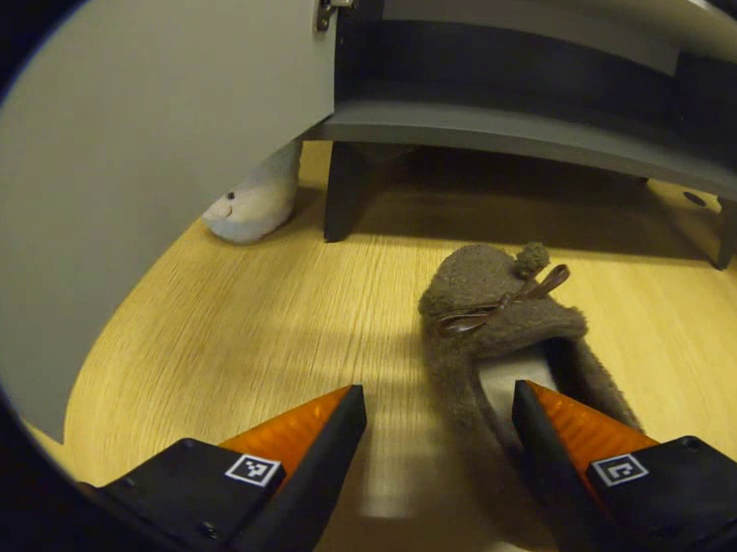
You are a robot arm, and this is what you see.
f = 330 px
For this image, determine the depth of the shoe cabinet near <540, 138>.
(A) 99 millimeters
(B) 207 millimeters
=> (B)
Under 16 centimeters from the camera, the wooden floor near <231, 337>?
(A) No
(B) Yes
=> (A)
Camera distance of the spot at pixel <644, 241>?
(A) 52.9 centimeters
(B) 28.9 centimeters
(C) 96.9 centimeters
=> (B)
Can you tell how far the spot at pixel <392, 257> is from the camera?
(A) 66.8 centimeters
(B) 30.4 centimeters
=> (B)
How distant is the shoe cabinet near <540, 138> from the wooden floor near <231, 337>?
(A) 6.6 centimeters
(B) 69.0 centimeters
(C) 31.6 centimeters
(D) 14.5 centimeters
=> (C)
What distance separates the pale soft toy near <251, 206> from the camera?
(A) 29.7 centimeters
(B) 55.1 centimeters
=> (A)
